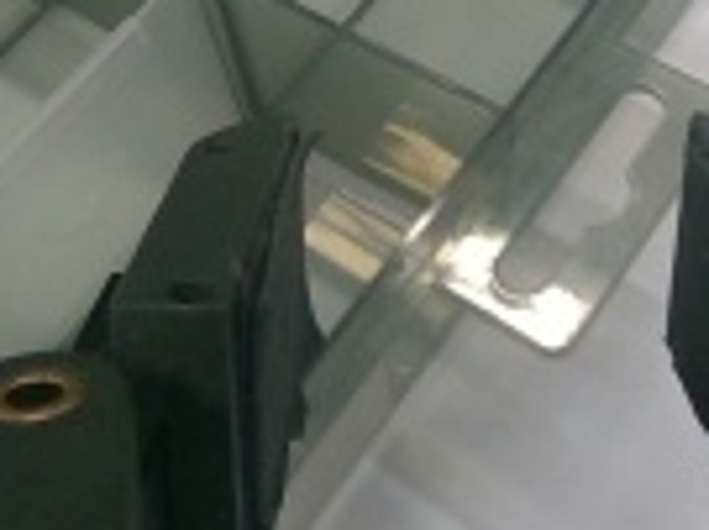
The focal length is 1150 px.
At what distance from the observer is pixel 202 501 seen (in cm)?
7.8

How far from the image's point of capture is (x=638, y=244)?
132mm

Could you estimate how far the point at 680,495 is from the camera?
153mm

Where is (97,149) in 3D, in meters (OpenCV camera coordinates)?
(-0.034, -0.015, 0.151)

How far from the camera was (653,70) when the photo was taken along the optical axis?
0.14 m

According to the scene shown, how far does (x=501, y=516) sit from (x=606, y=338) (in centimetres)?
3.0

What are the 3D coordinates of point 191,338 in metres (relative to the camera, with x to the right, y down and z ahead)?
(-0.010, 0.005, 0.074)

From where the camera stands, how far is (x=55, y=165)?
0.479ft

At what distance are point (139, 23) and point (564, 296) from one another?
6.4 cm

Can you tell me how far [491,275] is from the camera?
132 millimetres

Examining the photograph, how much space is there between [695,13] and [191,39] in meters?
0.09

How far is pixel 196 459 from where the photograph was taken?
0.08 metres

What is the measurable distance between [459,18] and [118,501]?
5.53 inches

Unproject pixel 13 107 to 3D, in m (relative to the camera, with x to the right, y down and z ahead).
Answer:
(-0.057, -0.027, 0.192)

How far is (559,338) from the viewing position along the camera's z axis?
0.13 meters

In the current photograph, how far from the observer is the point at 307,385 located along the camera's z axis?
101 millimetres
